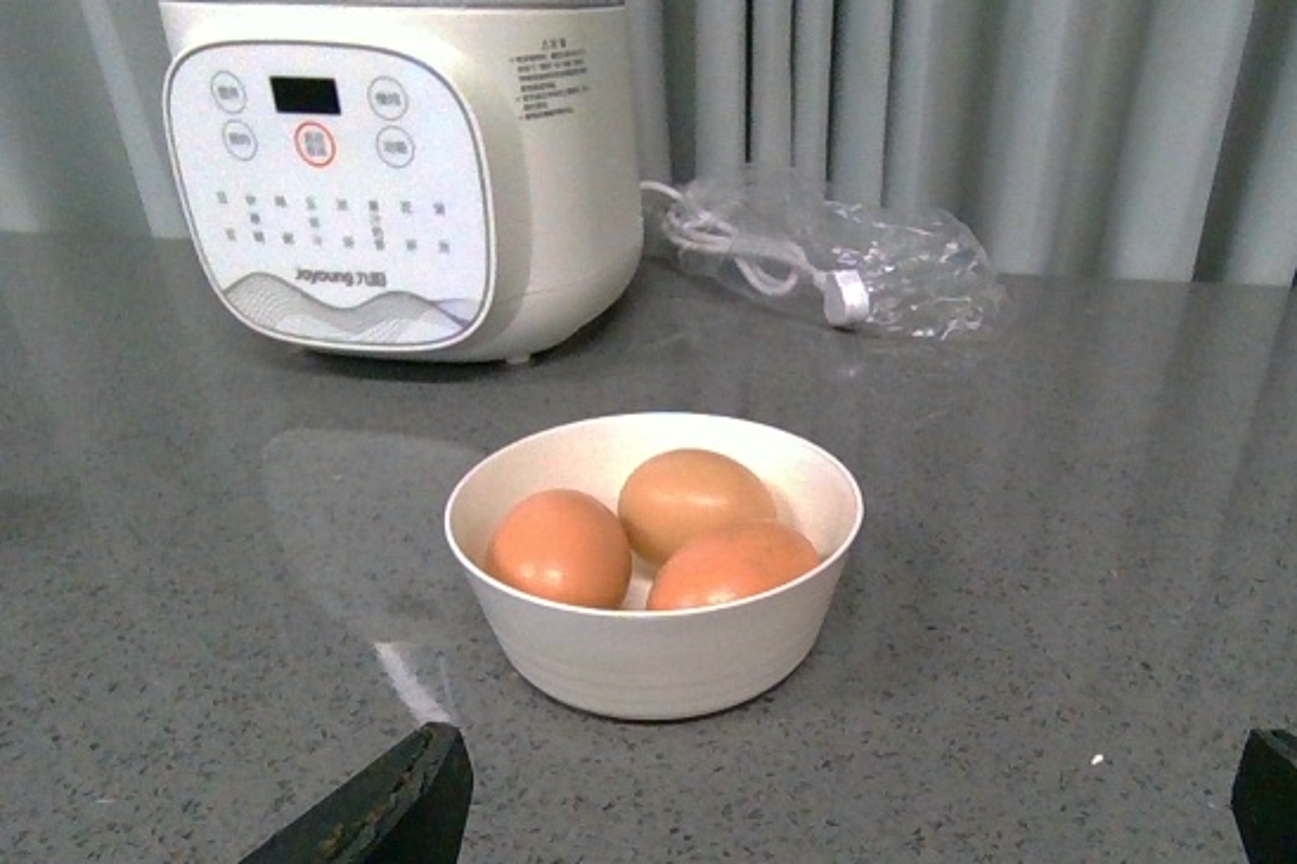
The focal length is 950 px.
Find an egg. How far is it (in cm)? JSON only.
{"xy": [559, 547], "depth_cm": 25.9}
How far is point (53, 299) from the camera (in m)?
0.579
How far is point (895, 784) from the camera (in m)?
0.240
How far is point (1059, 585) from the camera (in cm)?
32.1
